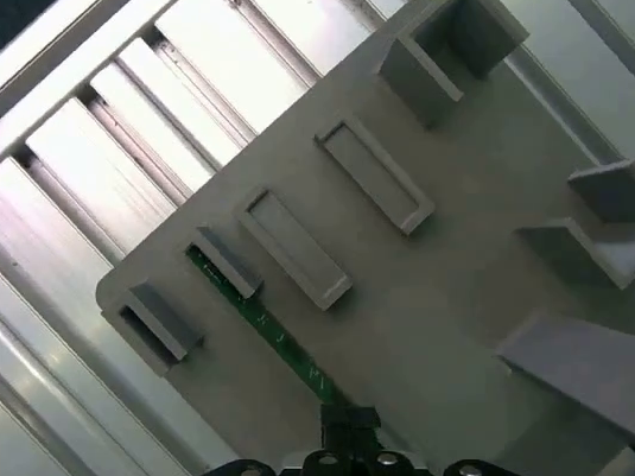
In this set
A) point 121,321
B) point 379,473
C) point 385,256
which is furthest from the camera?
point 385,256

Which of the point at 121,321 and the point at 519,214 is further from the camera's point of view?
the point at 519,214

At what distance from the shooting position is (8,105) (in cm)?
20.8

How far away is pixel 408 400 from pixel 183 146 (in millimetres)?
153

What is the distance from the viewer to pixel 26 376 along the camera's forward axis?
21.2cm

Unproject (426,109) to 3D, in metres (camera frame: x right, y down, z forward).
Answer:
(0.045, -0.053, 0.196)

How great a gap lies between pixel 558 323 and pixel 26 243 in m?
0.236

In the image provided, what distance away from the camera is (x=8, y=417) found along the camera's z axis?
0.695ft

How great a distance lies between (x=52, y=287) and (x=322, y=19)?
0.173 metres

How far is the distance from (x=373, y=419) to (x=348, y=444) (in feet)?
0.072

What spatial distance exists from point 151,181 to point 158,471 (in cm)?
13.4

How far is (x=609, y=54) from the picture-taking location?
219mm

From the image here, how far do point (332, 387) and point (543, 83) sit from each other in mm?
169

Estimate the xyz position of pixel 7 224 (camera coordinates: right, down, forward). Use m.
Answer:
(-0.141, -0.006, 0.211)

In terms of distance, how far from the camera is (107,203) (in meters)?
0.212

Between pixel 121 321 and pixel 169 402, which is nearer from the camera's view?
pixel 121 321

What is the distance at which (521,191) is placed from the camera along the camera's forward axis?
210 millimetres

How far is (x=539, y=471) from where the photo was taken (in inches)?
8.50

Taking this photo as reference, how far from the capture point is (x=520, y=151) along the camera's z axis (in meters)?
0.210

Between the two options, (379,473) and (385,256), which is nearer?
(379,473)

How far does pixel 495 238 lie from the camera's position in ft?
0.689

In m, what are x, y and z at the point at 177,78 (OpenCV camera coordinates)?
(-0.064, -0.072, 0.213)

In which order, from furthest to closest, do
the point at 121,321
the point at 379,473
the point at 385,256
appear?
the point at 385,256 → the point at 121,321 → the point at 379,473
